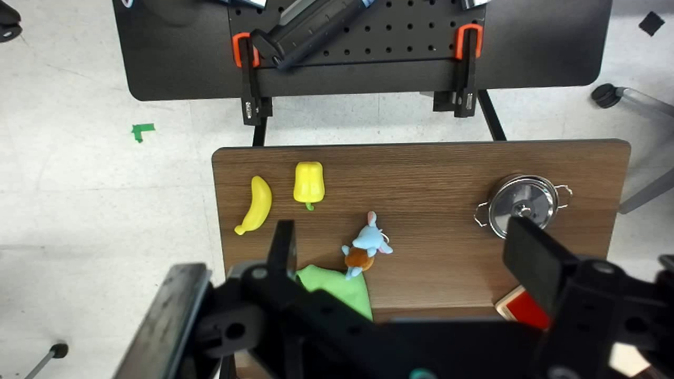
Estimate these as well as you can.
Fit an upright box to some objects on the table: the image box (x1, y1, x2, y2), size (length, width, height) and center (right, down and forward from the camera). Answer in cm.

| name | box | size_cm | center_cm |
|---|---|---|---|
| yellow bell pepper | [293, 162, 325, 211] | [6.3, 4.0, 4.5] | [-4.0, -1.2, 56.0] |

